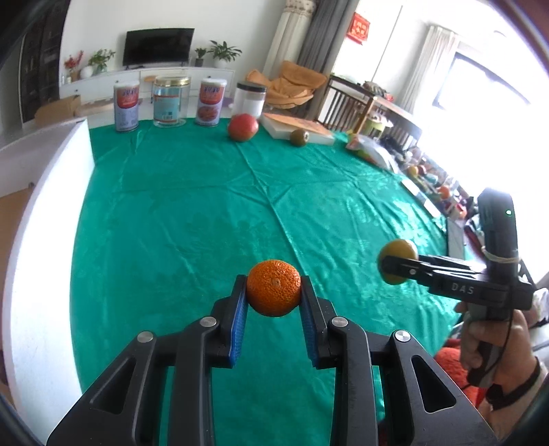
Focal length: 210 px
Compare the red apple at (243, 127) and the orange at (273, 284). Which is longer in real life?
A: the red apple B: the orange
A
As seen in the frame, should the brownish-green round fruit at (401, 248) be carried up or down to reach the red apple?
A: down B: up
B
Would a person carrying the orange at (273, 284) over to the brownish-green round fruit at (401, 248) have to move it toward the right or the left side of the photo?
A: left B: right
B
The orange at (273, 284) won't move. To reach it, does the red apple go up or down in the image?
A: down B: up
A
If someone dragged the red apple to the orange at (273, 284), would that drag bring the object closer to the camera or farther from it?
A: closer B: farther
A
